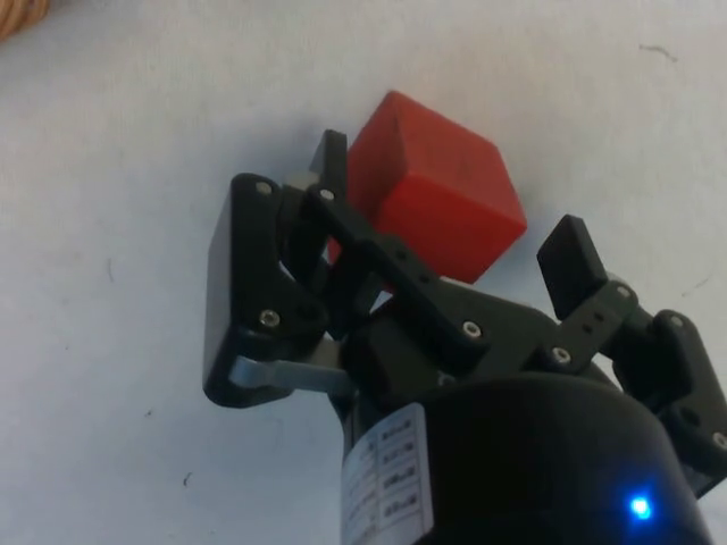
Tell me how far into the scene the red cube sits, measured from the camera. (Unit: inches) ~8.2 in.
